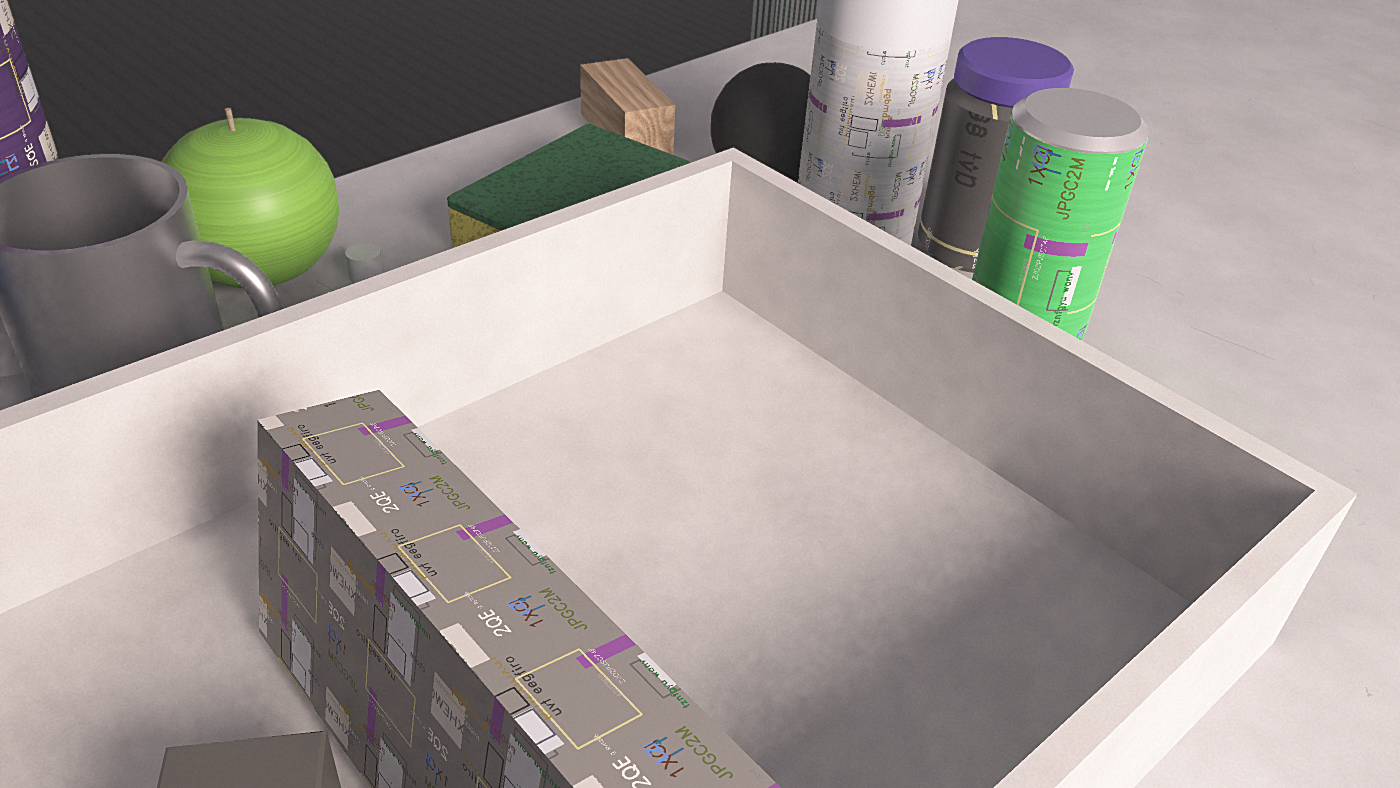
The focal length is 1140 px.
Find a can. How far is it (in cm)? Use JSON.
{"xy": [1059, 202], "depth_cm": 44.6}
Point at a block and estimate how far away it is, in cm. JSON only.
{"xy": [627, 103], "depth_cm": 67.0}
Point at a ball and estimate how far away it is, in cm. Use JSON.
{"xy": [764, 115], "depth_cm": 61.5}
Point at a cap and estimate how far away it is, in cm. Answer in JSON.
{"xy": [363, 261], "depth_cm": 55.8}
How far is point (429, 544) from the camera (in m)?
0.307
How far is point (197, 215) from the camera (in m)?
0.509
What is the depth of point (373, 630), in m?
0.311
